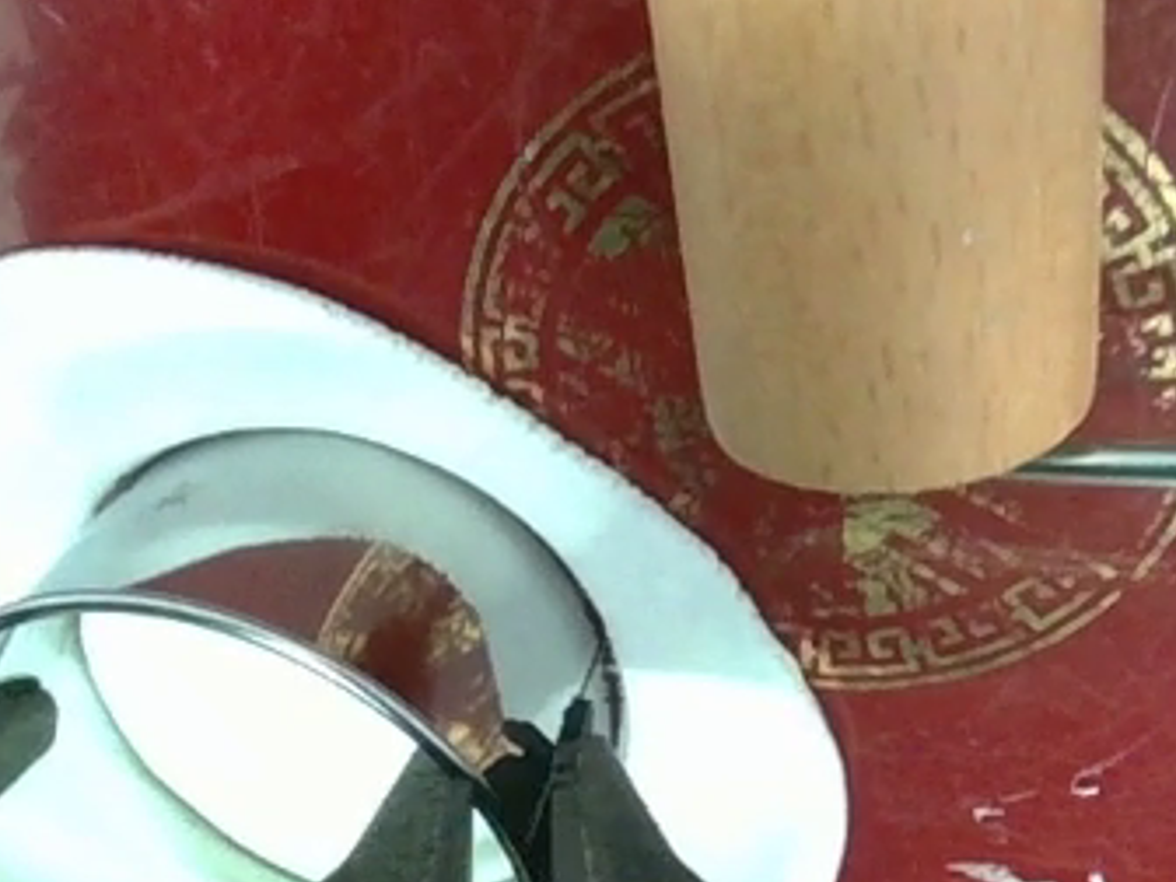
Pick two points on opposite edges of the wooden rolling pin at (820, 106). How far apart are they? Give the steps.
Real size ≈ 2.9 cm
Edge pixels: (663, 106), (1104, 106)
Size in the image = 1104 − 663 = 441 px
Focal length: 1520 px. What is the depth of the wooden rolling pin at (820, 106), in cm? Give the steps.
Depth = focal length × real size ÷ size in the image = 1520 × 2.9 ÷ 441 = 10.0 cm
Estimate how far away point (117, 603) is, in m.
0.141
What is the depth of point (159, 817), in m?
0.189
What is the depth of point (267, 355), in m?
0.155
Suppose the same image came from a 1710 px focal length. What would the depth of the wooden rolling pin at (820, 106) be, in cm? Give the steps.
Depth = focal length × real size ÷ size in the image = 1710 × 2.9 ÷ 441 = 11.2 cm
